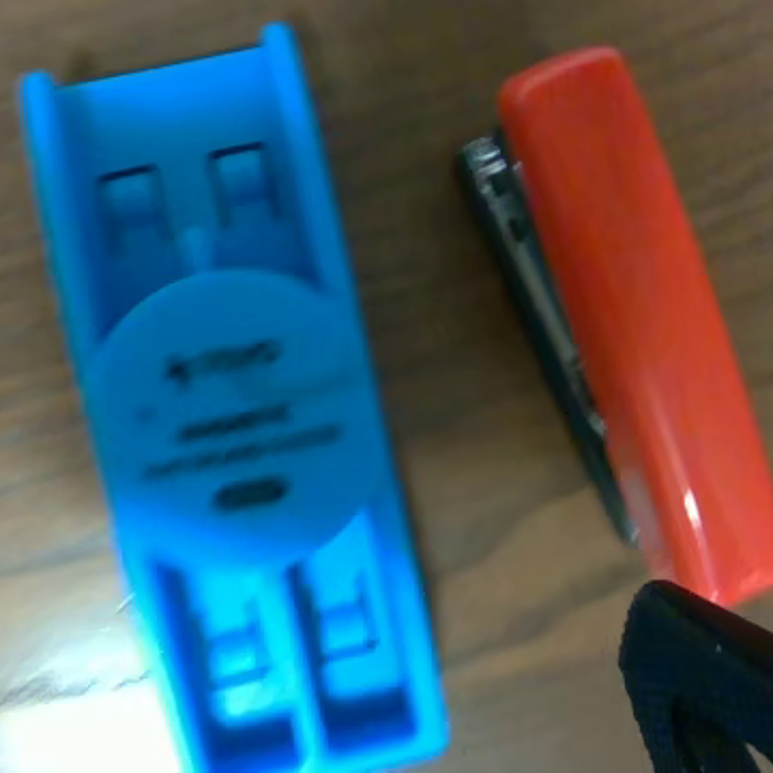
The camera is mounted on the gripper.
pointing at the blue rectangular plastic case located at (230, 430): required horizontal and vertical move Left 1.0 centimetres, up 1.3 centimetres
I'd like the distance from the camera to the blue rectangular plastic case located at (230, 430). 12.2 centimetres
